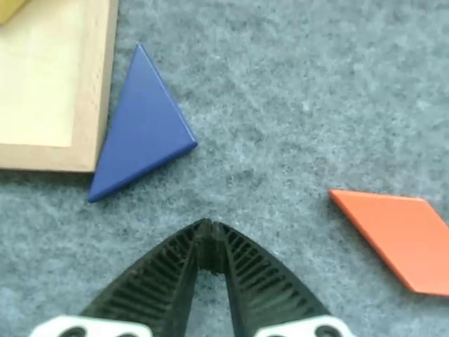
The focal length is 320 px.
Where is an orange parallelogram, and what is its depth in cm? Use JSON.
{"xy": [401, 238], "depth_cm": 12.1}
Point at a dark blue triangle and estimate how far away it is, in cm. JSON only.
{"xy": [139, 126], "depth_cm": 12.3}
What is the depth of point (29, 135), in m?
0.129
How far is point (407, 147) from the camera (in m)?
0.134
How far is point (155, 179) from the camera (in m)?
0.130
